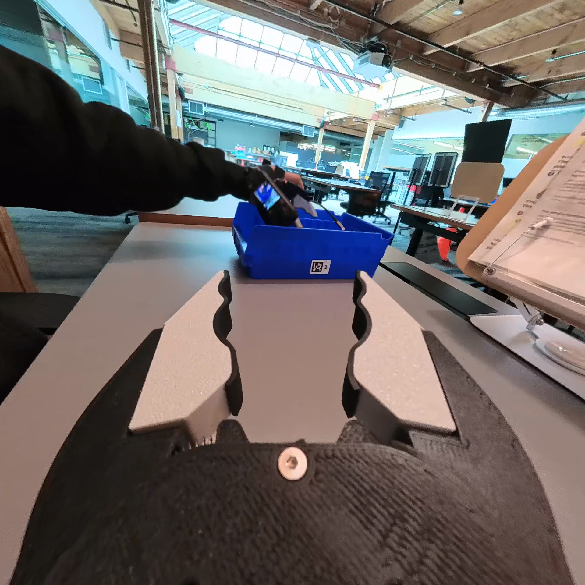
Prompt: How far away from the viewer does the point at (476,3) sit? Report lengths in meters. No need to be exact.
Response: 3.76 m.

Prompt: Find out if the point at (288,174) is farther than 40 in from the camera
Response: No.

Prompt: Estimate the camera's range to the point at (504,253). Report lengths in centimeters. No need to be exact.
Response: 34 cm.

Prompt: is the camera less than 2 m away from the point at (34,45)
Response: No.

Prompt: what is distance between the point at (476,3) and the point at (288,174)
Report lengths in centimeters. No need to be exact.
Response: 601 cm.

